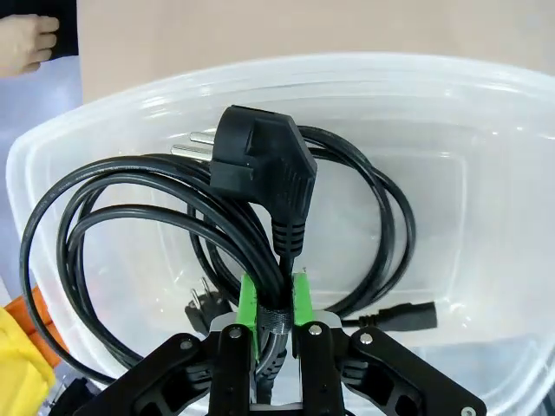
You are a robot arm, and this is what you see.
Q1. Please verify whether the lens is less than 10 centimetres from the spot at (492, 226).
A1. no

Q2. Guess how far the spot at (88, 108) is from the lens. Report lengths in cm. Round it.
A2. Roughly 12 centimetres.

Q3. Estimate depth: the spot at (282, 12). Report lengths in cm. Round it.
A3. Maybe 19 centimetres.

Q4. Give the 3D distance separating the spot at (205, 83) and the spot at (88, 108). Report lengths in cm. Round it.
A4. Just about 10 centimetres.

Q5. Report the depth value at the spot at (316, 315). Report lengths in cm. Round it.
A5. 12 centimetres.

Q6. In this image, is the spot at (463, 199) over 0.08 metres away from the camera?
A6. yes

